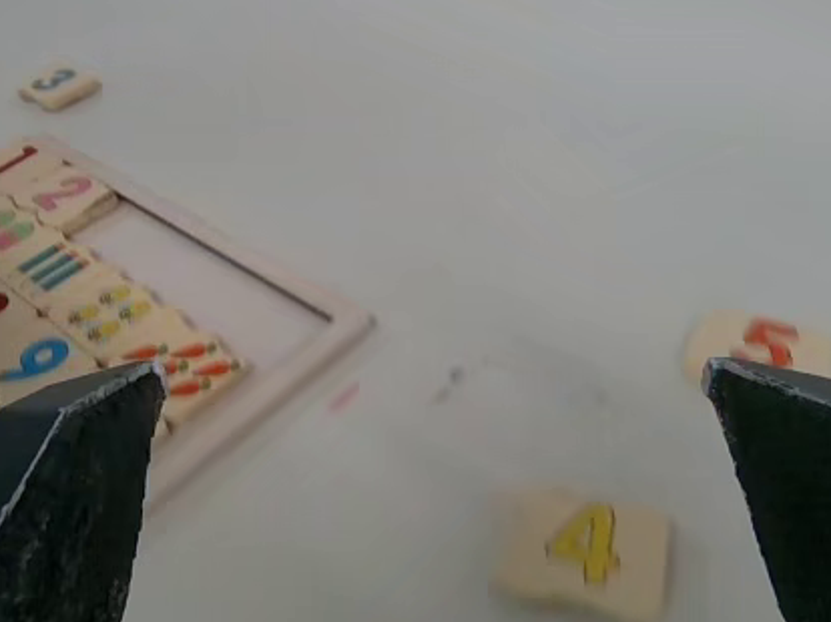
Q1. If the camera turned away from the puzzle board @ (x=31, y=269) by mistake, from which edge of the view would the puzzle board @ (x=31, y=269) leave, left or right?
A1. Left.

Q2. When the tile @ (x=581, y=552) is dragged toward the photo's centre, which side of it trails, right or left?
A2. Right.

